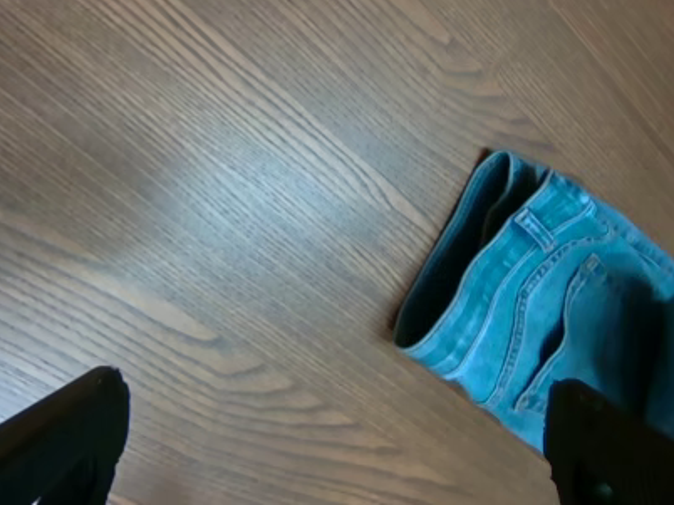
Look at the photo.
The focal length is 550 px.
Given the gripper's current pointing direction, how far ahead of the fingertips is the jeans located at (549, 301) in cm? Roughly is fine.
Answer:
29 centimetres
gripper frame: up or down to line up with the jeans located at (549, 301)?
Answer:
Down
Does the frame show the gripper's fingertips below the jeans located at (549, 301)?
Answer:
Yes
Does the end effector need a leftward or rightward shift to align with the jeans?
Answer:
Right
